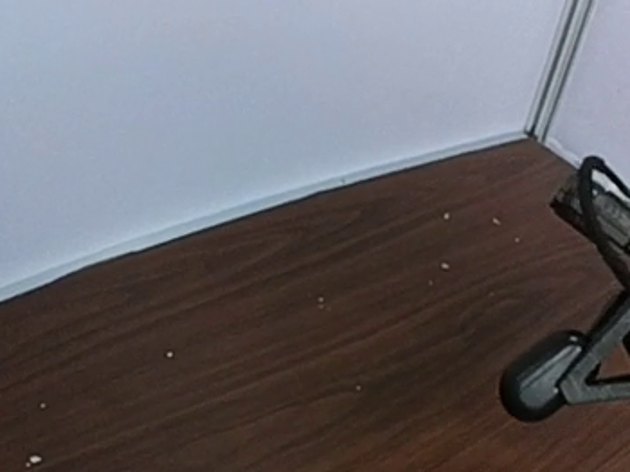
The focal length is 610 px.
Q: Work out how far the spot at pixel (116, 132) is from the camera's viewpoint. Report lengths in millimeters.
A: About 527 mm
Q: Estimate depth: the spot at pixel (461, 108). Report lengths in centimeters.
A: About 77.7 cm
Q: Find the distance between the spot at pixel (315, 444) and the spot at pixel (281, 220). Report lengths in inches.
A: About 10.5 in
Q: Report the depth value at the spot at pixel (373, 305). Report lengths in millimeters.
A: About 542 mm
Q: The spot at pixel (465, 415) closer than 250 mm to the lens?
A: No
